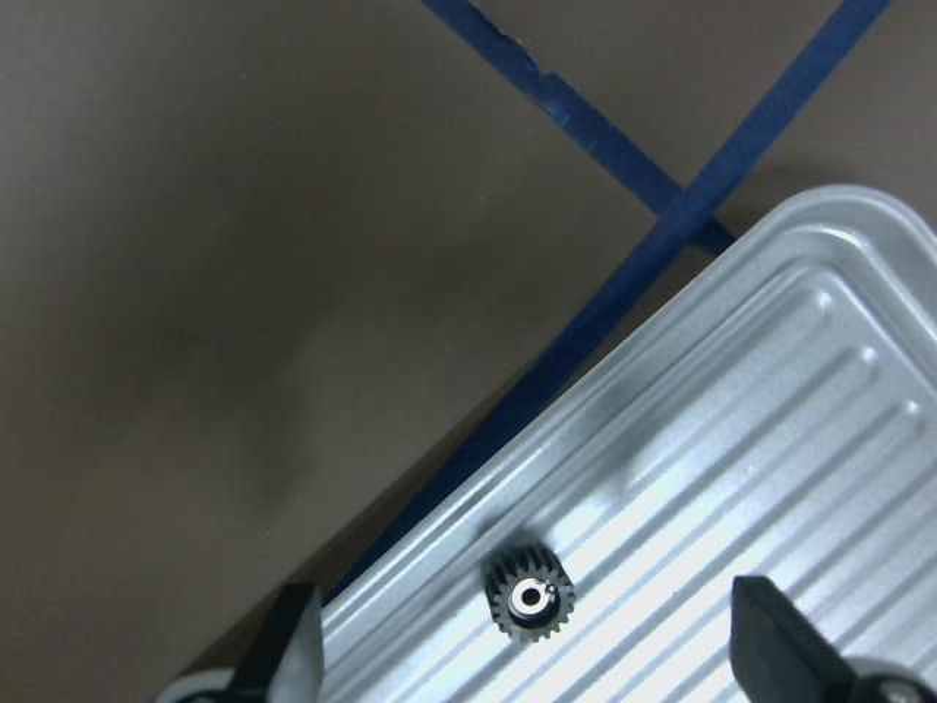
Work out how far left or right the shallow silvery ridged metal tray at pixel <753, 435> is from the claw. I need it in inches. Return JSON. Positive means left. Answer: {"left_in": -2.5}
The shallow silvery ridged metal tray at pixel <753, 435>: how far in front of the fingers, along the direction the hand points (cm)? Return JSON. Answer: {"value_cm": 2.8}
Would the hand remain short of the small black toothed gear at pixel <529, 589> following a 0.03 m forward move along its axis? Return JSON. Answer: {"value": false}
